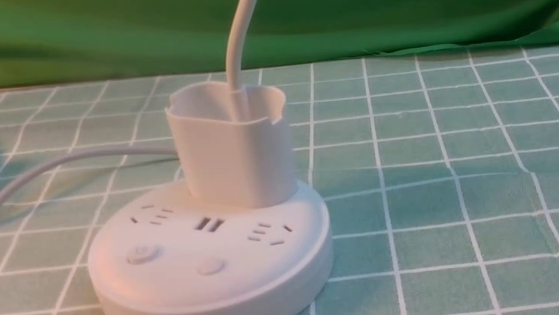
Prompt: How far does the surface at (46, 106) lie from the point of view of this shot? Report lengths in centimetres. Reply in plain English.
Response: The surface at (46, 106) sits 63.1 cm from the camera.

Prompt: As seen in the photo, which lies farther from the camera: the surface at (40, 309) or the surface at (299, 128)? Reply in plain English.
Response: Comparing the surface at (40, 309) with the surface at (299, 128), the object at greater depth is the surface at (299, 128).

Prompt: Give me the depth of the surface at (295, 229). Report lengths in centimetres. Reply in plain English.
Response: From the lens, the surface at (295, 229) is about 37.3 cm away.

Prompt: distance from camera to the surface at (31, 282)? Report lengths in centimetres. Reply in plain English.
Response: From the viewpoint of this photo, the surface at (31, 282) is 41.9 cm away.

